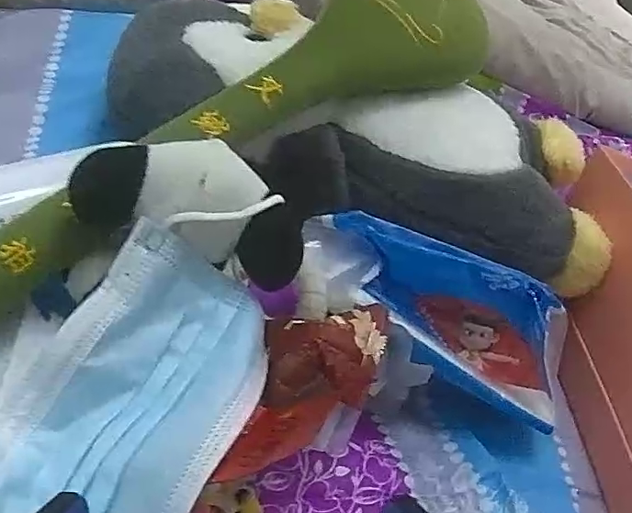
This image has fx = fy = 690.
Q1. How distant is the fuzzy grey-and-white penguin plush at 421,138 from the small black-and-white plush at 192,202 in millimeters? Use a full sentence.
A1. Going straight from the small black-and-white plush at 192,202 to the fuzzy grey-and-white penguin plush at 421,138 covers 164 millimetres.

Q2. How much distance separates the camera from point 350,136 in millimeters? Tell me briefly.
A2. The distance between the lens and point 350,136 is 386 millimetres.

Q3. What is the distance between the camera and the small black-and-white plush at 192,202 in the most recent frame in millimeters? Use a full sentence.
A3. The camera's distance to the small black-and-white plush at 192,202 in the most recent frame comes out to 271 millimetres.

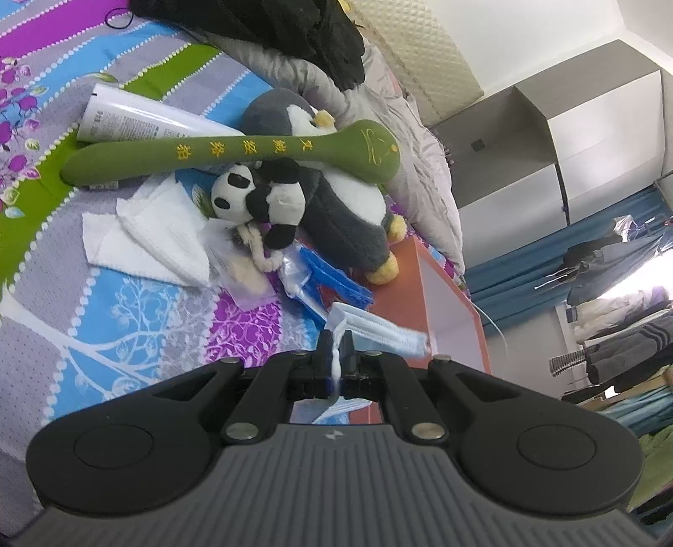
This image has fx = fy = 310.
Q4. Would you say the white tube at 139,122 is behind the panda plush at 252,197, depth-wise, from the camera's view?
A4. No

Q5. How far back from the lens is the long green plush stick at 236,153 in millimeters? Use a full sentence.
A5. From where the picture was taken, the long green plush stick at 236,153 is about 302 millimetres away.

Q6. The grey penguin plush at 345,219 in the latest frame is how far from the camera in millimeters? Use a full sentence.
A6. The grey penguin plush at 345,219 in the latest frame lies at roughly 407 millimetres from the camera.

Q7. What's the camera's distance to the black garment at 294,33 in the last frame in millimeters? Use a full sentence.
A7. The black garment at 294,33 in the last frame is at a depth of 447 millimetres.

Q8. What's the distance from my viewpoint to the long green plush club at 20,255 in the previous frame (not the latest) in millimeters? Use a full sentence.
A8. The long green plush club at 20,255 in the previous frame (not the latest) lies at roughly 272 millimetres from the camera.

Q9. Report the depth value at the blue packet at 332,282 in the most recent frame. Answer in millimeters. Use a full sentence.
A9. The camera is separated from the blue packet at 332,282 in the most recent frame by 375 millimetres.

